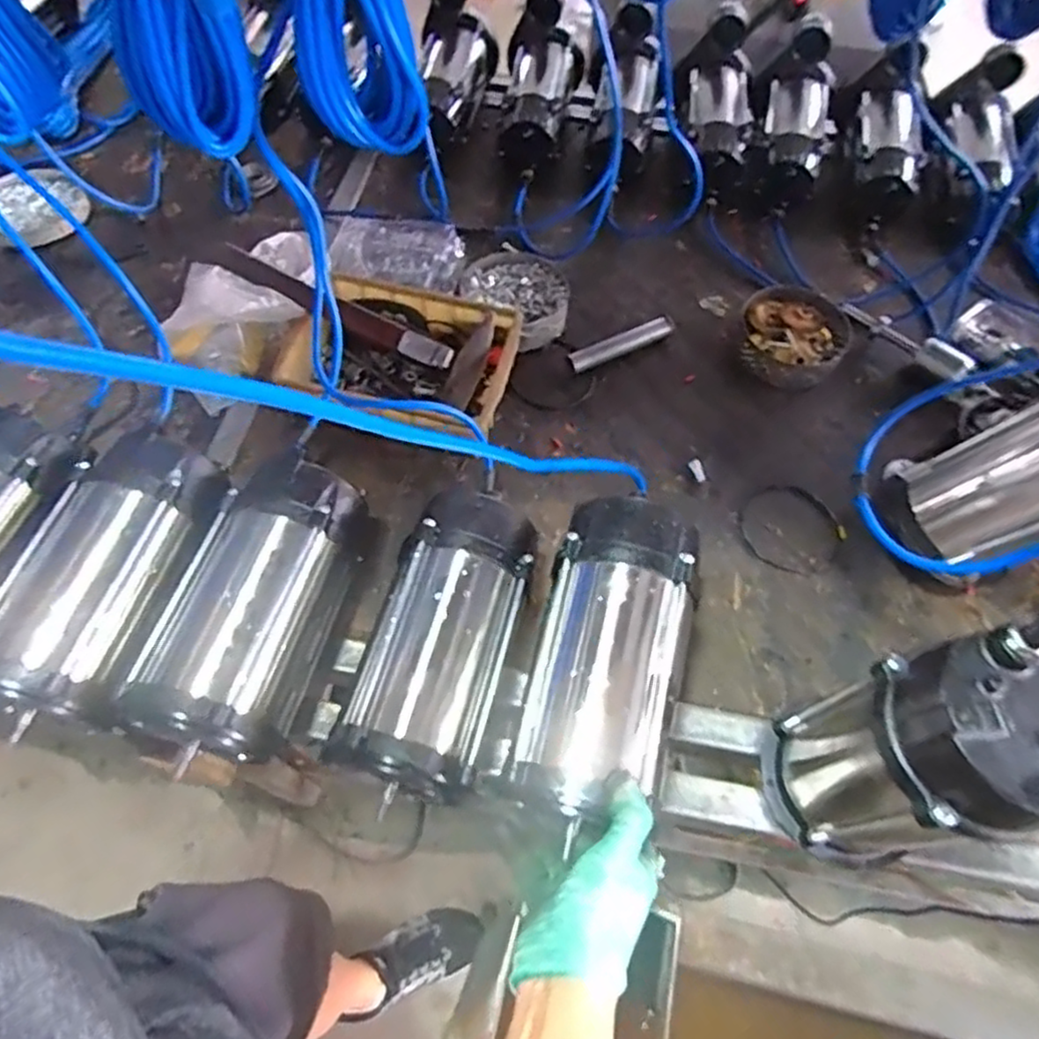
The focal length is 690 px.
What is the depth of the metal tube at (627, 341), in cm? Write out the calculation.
Edges: (570, 365), (673, 324)
Physical size: about 13.9 cm
Size in the image = sqrt((673 - 570)^2 + (365 - 324)^2) = 111 px
Distance = focal length * physical size / size in the image = 690 * 13.9 / 111 = 86.4 cm
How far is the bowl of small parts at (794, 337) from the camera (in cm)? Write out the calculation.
Edges: (738, 343), (851, 343)
Physical size: about 14.2 cm
Size in the image = 851 - 738 = 113 px
Distance = focal length * physical size / size in the image = 690 * 14.2 / 113 = 86.7 cm
